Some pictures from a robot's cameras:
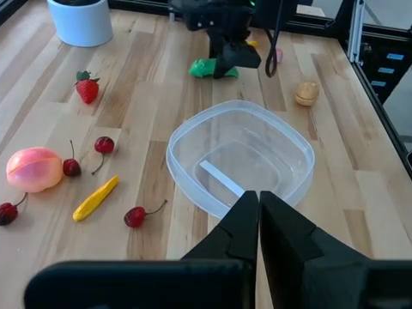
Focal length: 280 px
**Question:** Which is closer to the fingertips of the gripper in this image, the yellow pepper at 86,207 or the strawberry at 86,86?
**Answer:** the yellow pepper

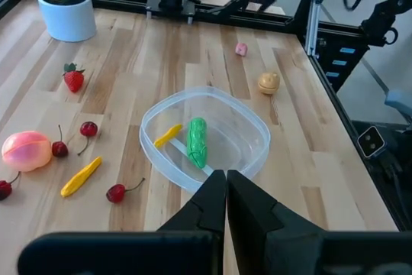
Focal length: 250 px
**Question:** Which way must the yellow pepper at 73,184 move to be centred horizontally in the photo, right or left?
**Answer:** right

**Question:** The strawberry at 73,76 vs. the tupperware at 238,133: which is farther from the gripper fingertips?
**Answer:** the strawberry

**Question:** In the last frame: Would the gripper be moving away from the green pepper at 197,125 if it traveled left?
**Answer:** no

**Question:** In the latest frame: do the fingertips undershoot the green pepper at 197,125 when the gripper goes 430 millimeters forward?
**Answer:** no

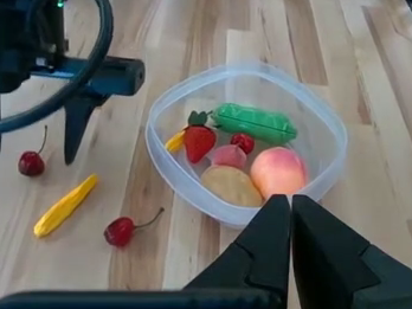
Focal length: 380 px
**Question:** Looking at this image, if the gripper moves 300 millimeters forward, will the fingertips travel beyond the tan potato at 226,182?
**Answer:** yes

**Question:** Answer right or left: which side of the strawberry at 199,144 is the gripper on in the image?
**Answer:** right

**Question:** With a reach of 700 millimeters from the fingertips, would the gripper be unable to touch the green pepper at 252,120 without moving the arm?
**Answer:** no

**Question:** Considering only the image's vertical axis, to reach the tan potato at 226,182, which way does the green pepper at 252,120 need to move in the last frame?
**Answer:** down

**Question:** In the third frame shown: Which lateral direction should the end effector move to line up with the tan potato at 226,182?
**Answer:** left

